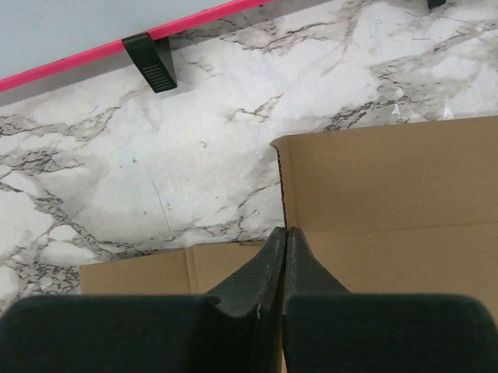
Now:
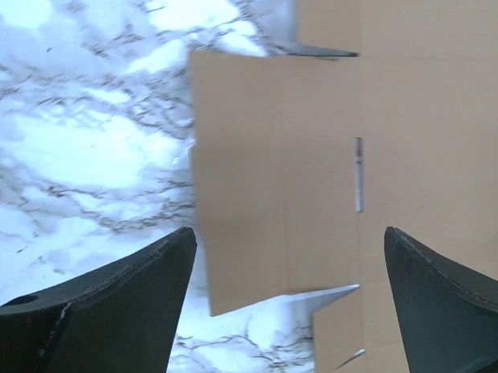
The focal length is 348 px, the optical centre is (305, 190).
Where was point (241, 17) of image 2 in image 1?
[56, 222]
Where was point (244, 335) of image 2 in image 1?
out of view
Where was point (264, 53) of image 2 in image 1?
[91, 254]
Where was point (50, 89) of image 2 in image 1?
out of view
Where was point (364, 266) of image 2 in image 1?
out of view
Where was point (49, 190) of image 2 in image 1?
out of view
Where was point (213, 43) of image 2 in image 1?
[38, 259]
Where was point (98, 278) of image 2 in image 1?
on the gripper
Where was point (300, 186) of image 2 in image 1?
out of view
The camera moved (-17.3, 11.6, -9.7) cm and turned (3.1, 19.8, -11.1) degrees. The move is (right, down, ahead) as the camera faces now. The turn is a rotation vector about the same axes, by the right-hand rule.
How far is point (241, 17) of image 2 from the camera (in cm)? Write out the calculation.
Same point in image 1: (56, 222)
Lens distortion: small
With the camera's turn undone = (56, 222) rotated by (-3.1, -19.8, 11.1) degrees = (-205, 174)
Disparity in x = -205 - 241 = -446 px
Pixels from centre = -205 - 305 = -510 px
Depth = (focal length * move right - pixels from centre * move ahead) / disparity = (348 * (-17.3) - (-510) * (-9.7)) / (-446) = (-6020.4 - 4947) / (-446) = -10967.4 / (-446) = 24.6 cm
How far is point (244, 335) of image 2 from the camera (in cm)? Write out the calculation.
Same point in image 1: out of view, so can't triangulate
Depth by eye: about 26.5 cm
